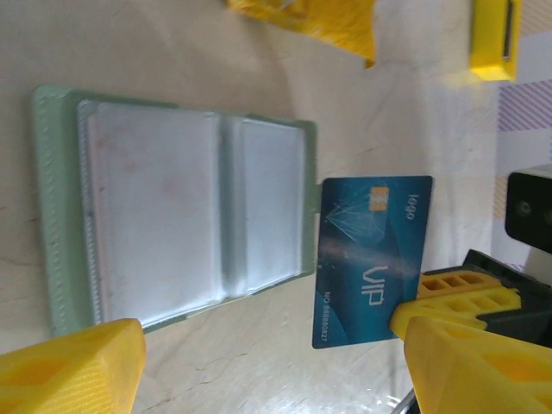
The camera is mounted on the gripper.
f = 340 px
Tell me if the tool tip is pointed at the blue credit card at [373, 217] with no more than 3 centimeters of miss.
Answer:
no
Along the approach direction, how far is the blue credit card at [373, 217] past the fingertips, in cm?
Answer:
6.5 centimeters
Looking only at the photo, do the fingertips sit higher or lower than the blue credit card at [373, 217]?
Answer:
lower
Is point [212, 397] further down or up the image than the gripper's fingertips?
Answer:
down
